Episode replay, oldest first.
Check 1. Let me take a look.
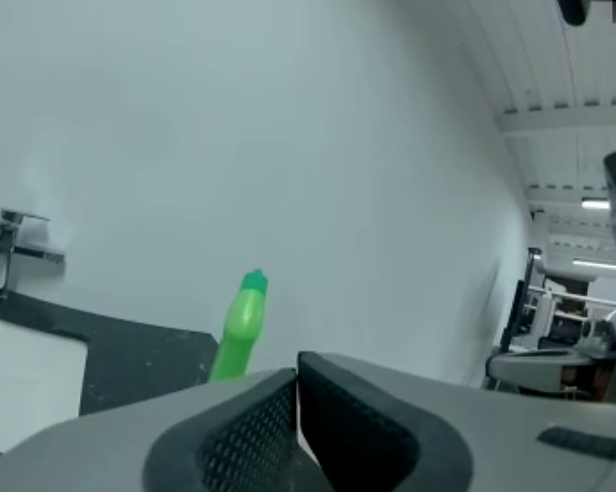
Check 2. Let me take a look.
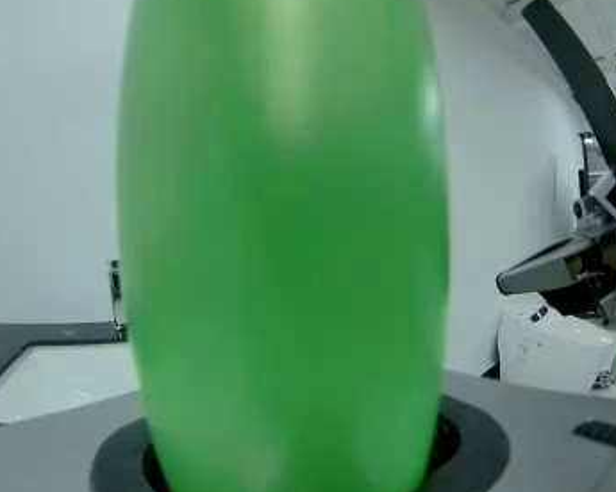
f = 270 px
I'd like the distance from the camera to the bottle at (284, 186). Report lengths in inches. 1.9
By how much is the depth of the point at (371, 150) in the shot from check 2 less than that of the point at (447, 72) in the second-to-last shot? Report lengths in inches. 48.8
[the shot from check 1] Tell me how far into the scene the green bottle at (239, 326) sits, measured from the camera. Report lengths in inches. 10.7
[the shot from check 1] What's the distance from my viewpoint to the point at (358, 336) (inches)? 41.9
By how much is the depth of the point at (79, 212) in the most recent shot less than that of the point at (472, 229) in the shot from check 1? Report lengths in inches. 46.1
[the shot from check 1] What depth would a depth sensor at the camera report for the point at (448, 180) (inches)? 54.7
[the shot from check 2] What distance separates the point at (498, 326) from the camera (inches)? 57.7
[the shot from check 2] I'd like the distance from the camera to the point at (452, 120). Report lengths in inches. 44.3
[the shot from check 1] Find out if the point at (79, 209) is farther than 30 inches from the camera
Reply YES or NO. NO
